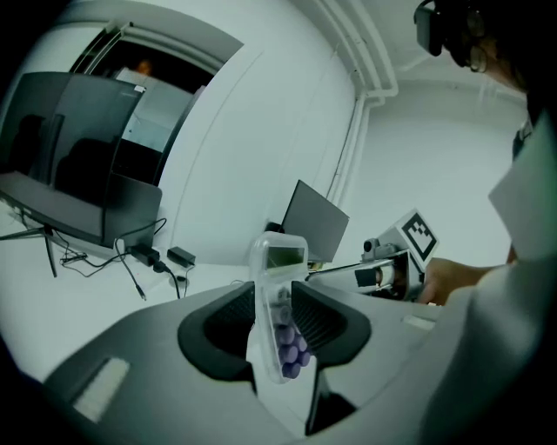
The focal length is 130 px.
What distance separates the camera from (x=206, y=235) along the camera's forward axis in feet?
1.813

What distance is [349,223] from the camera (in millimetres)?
1148

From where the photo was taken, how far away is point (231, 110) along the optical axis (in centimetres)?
45.1

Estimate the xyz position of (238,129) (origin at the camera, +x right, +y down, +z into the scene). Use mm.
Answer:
(-166, -406, 499)

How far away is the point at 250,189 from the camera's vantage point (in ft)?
2.061

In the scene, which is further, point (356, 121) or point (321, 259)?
point (356, 121)

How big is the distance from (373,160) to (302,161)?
89.6 cm

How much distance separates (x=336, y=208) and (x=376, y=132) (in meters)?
1.231

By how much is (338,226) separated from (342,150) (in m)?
0.751

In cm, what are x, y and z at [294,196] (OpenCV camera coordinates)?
(7.3, -9.8, 52.4)

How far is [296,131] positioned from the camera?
0.694 metres

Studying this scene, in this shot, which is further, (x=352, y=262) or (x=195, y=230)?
(x=352, y=262)

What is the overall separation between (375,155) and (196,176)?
1.548m

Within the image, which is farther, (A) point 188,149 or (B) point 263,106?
(B) point 263,106

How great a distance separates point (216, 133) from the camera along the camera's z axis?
0.450 meters

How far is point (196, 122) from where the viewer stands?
1.236 ft

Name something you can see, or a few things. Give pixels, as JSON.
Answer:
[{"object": "thin-legged stand", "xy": [49, 247]}]

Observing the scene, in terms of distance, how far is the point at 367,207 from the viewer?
1.069 metres
